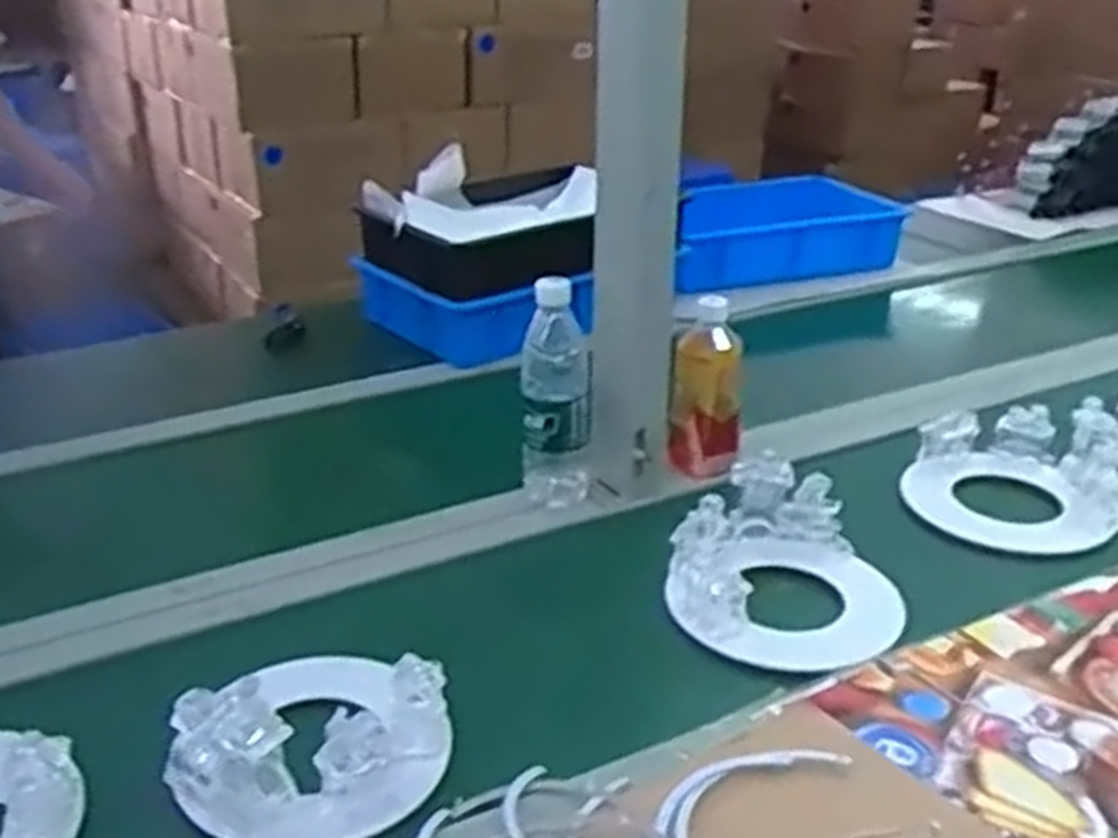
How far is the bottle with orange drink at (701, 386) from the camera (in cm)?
117.4
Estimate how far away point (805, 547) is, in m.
0.939
